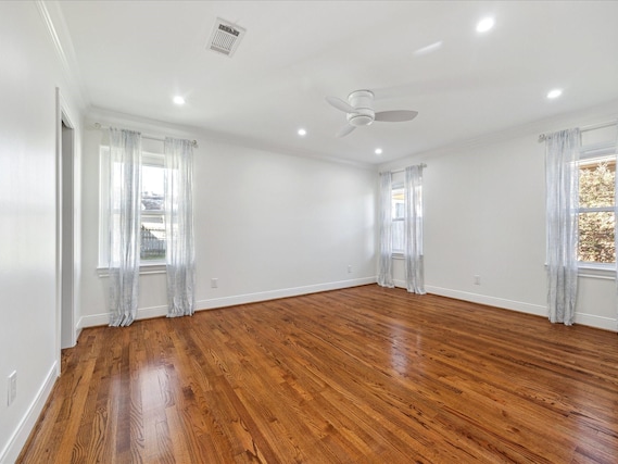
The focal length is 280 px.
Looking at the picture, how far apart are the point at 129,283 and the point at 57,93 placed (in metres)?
2.26

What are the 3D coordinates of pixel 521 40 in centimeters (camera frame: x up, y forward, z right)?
(154, 215, 172)

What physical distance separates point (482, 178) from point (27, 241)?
5388mm

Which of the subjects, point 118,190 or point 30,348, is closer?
point 30,348

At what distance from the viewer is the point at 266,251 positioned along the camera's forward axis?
4.93m

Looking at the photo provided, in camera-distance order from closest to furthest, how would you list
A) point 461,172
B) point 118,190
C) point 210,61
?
1. point 210,61
2. point 118,190
3. point 461,172

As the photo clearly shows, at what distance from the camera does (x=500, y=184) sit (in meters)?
4.23

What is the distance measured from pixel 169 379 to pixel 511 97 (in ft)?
14.7

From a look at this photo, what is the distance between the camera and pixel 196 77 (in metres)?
2.83

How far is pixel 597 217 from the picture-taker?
11.1 feet

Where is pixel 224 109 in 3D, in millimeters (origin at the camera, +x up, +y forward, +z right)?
(1547, 3547, -1059)

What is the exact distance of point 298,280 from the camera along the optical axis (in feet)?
17.3

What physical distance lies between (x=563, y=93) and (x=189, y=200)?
4862 mm

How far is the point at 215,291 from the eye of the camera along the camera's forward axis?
4.41m

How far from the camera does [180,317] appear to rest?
400cm

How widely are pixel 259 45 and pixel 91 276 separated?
3417 millimetres

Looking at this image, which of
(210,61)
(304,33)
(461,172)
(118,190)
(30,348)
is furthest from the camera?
(461,172)

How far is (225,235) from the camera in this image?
4520mm

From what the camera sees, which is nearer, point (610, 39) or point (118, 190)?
point (610, 39)

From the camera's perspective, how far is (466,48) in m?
2.26

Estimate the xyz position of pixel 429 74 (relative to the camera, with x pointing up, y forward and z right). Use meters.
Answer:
(1.54, 2.64, 1.18)

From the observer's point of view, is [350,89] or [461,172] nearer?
[350,89]

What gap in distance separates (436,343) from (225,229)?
3385 millimetres
